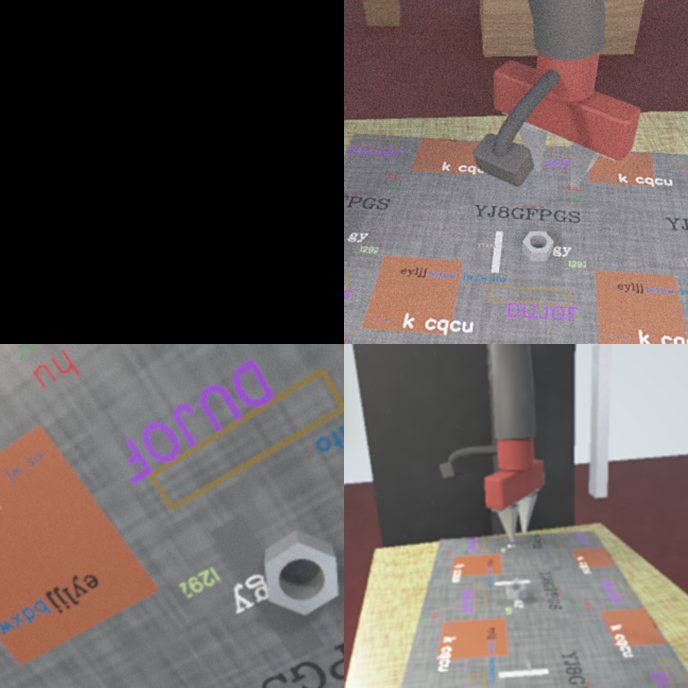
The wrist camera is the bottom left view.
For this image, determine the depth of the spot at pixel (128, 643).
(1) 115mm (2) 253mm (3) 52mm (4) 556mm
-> (2) 253mm
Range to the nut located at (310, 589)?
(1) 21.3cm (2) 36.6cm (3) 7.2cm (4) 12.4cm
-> (1) 21.3cm
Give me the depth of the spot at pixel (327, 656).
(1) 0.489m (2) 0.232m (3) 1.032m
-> (2) 0.232m
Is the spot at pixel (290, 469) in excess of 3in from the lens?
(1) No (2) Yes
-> (2) Yes
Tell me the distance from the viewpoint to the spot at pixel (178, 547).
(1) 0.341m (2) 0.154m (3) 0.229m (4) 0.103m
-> (3) 0.229m
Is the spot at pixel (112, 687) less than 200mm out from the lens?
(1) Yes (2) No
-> (2) No
